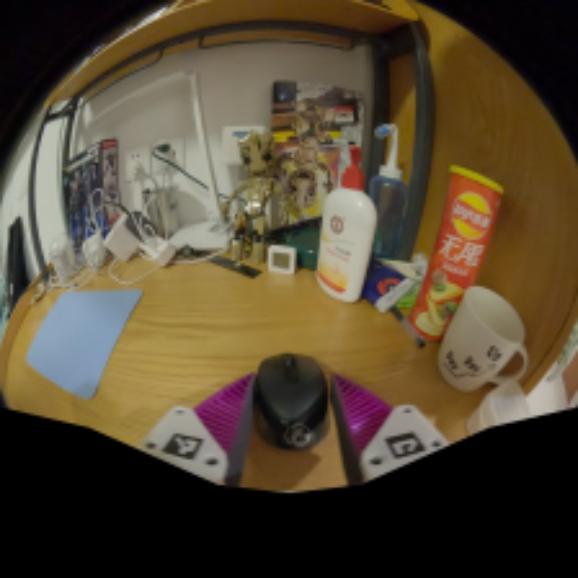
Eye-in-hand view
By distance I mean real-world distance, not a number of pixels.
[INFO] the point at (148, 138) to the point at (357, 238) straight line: 542 millimetres
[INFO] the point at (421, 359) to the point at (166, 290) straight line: 372 millimetres
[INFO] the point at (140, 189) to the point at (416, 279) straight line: 646 millimetres
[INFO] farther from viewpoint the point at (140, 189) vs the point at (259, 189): the point at (140, 189)
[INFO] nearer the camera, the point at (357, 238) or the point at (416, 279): the point at (357, 238)
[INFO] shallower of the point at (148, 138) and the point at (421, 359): the point at (421, 359)
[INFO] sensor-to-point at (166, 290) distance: 319 millimetres
